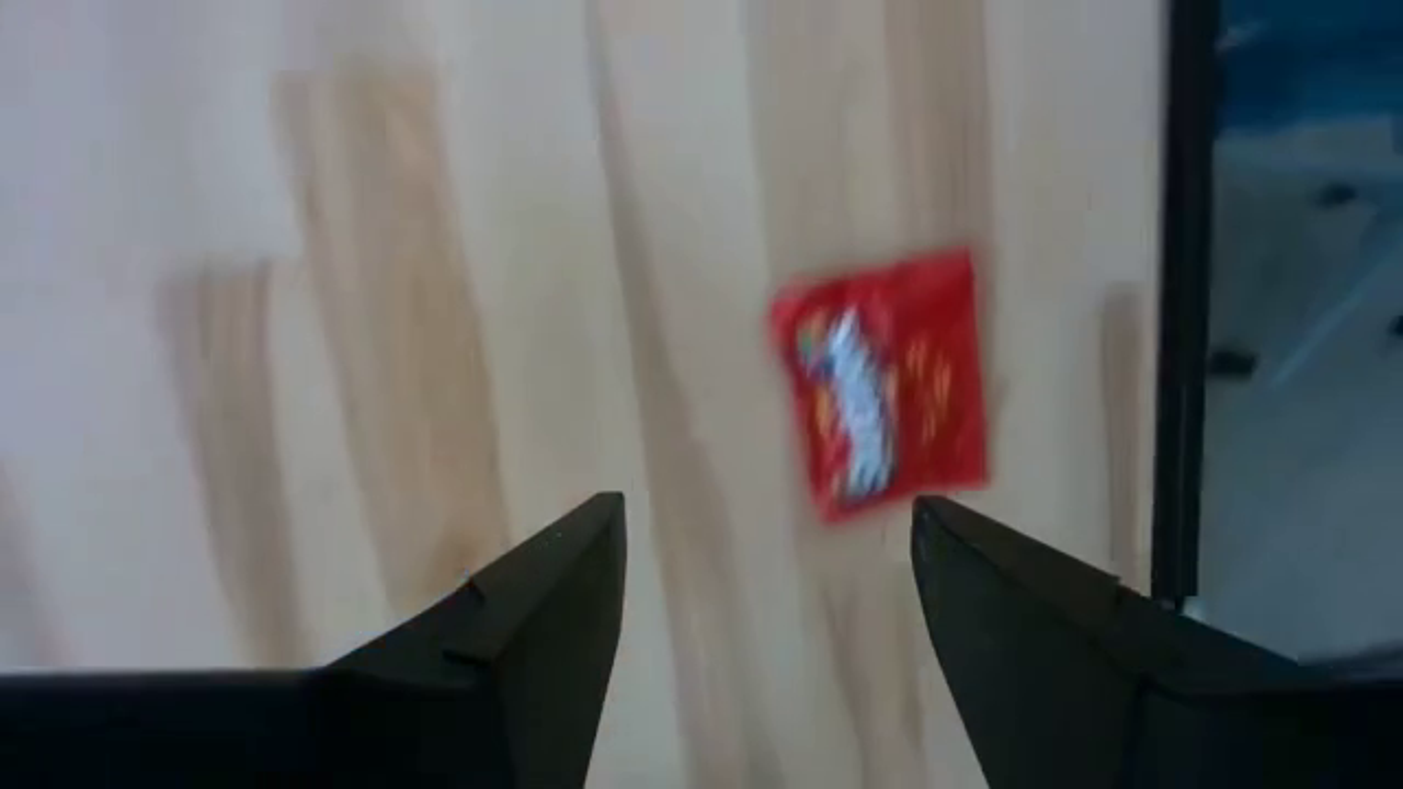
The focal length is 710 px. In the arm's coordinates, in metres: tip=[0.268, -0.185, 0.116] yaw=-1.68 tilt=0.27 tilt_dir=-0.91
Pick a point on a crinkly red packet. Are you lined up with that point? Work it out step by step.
Crinkly red packet: pixel (873, 332)
Where the gripper would land: (667, 400)
Gap right in the image ≈ 0.065 m
Gap up in the image ≈ 0.022 m
Image right, in the arm's axes = (cos(yaw), sin(yaw)) = (cos(-1.68), sin(-1.68)) = (-0.109, -0.994)
Image up, in the arm's axes = (-sin(yaw), cos(yaw)) = (0.994, -0.109)
Move = gap right × image right + gap up × image up = 0.065 × (-0.109, -0.994) + 0.022 × (0.994, -0.109) = (0.015, -0.067) m
New position = tip + move = (0.268, -0.185) + (0.015, -0.067) = (0.283, -0.252) m
Distance to move = √(0.015² + (-0.067)²) = 0.069 m
Lined up (within 0.02 m)? 0.069 ≥ 0.02, so no
